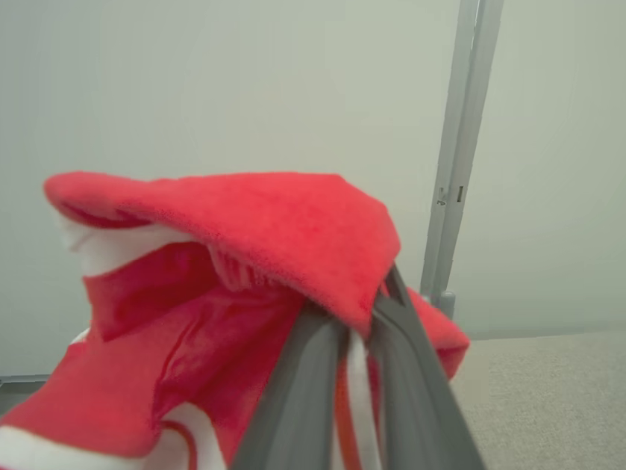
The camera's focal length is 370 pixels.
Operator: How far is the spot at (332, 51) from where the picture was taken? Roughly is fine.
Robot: 23 in
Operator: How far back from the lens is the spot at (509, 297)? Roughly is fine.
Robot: 32 in
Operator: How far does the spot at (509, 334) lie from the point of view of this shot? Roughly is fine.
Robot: 34 in
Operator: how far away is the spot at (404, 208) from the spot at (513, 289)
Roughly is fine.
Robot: 14 in
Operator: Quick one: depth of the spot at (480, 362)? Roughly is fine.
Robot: 19 in
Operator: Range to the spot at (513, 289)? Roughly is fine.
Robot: 32 in
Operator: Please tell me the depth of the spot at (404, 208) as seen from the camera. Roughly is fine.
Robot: 27 in
